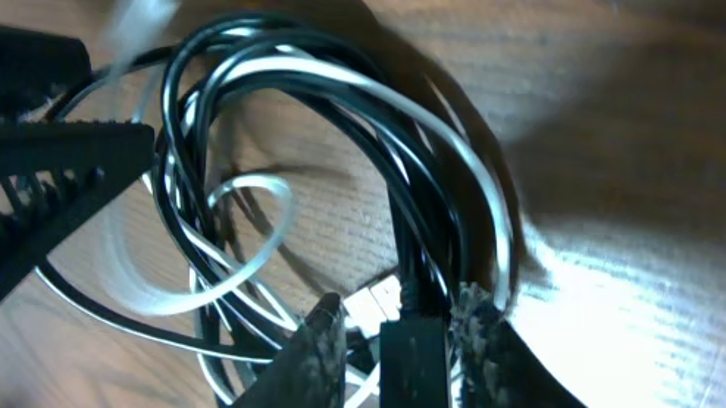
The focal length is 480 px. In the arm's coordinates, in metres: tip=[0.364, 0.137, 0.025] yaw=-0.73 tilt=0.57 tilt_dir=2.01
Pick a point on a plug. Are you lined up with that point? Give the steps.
Plug: pixel (413, 336)
Going straight down, the gripper lands at: (407, 327)
Error right in the image ≈ 0.002 m
Error up in the image ≈ -0.002 m
Image right, in the arm's axes = (cos(yaw), sin(yaw)) = (cos(-0.73), sin(-0.73)) = (0.745, -0.667)
Image up, in the arm's axes = (-sin(yaw), cos(yaw)) = (0.667, 0.745)
Move = error right · image right + error up · image up = 0.002 · (0.745, -0.667) + (-0.002) · (0.667, 0.745) = (0.000, -0.003) m
New position = tip + move = (0.364, 0.137) + (0.000, -0.003) = (0.364, 0.134) m
Length of the move = √(0.000² + (-0.003)²) = 0.003 m
Lined up (within 0.02 m)? 0.003 < 0.02, so yes
